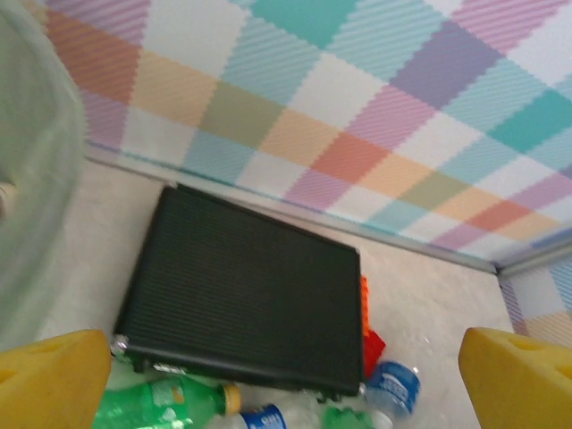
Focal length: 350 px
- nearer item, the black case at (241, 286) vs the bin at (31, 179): bin
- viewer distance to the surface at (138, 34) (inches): 14
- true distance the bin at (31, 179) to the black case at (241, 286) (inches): 11
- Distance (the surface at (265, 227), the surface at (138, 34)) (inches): 10
